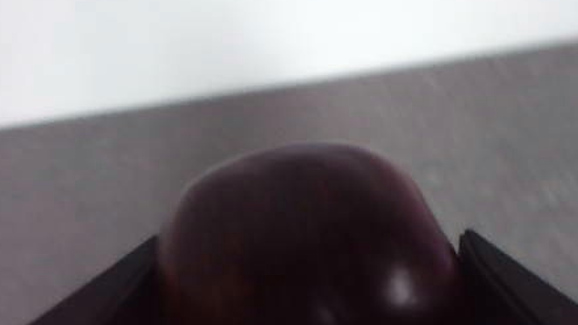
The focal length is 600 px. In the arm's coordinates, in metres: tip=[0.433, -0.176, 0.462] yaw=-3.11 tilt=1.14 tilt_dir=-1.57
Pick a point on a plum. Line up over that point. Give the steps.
Plum: pixel (314, 284)
Going straight down, the gripper lands at: (321, 251)
Error right in the picture ≈ -0.003 m
Error up in the picture ≈ -0.023 m
Picture right, in the arm's axes = (cos(yaw), sin(yaw)) = (cos(-3.11), sin(-3.11)) = (-1.000, -0.032)
Picture up, in the arm's axes = (-sin(yaw), cos(yaw)) = (0.032, -1.000)
Move = error right · picture right + error up · picture up = -0.003 · (-1.000, -0.032) + (-0.023) · (0.032, -1.000) = (0.002, 0.023) m
Target = tip + move = (0.433, -0.176) + (0.002, 0.023) = (0.435, -0.153) m
Length of the move = √(0.002² + 0.023²) = 0.023 m
Lined up already (within 0.02 m)? 0.023 ≥ 0.02, so no
